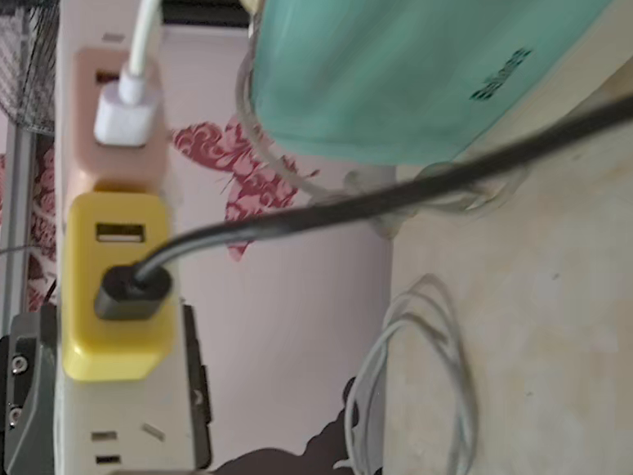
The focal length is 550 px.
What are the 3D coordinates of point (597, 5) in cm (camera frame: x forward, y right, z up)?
(31.6, 12.3, 10.0)

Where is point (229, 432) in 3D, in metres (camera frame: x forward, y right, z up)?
(0.653, -0.108, -0.220)

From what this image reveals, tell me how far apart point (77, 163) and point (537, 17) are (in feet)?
0.829

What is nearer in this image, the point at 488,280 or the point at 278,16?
the point at 278,16

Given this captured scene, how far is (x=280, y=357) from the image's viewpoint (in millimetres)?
678

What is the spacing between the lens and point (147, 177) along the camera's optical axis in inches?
6.06

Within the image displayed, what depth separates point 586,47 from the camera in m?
0.338

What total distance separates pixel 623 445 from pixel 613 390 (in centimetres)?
2.6

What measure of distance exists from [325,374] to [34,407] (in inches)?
21.07

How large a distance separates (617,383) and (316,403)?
39.2 cm

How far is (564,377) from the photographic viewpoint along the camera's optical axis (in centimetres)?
37.8

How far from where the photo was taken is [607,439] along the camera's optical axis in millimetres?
342

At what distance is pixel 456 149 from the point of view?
0.428m

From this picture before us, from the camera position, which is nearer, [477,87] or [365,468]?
[477,87]

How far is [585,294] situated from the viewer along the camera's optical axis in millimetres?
373

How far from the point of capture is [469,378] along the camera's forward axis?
1.580 ft

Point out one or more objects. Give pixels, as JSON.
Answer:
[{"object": "black cable", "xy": [407, 192]}]

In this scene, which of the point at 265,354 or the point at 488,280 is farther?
the point at 265,354
